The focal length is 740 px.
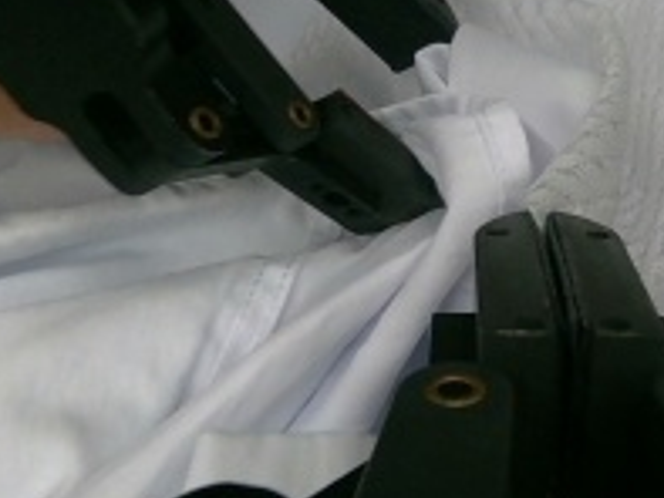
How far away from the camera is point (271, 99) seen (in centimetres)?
14.1

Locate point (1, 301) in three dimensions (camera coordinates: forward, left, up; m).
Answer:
(0.216, 0.086, -0.014)

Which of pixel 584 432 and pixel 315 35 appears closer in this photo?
pixel 584 432

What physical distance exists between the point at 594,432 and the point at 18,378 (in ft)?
0.539

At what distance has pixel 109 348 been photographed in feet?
0.657

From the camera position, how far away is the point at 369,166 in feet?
0.533

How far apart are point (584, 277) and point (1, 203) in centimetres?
18.8

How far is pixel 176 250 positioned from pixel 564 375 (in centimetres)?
15.0

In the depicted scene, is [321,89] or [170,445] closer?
[170,445]

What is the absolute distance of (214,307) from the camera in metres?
0.199

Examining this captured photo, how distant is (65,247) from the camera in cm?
21.4

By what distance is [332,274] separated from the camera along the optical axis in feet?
0.605

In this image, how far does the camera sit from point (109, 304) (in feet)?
0.678

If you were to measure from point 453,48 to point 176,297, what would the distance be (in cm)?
9.7

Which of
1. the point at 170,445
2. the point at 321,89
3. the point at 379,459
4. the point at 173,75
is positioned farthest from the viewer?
the point at 321,89

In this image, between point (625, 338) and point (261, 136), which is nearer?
point (625, 338)

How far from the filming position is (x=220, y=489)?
2.52 inches

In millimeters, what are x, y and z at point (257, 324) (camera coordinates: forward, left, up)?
(193, 18, -19)

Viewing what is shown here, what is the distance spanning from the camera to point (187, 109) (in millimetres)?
140

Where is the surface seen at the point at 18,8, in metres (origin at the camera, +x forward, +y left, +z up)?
(0.130, 0.049, 0.039)

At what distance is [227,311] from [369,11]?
0.085 m

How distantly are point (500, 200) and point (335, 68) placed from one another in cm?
10.2

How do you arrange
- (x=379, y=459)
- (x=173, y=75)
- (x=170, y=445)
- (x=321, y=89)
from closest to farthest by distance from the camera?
(x=379, y=459), (x=173, y=75), (x=170, y=445), (x=321, y=89)
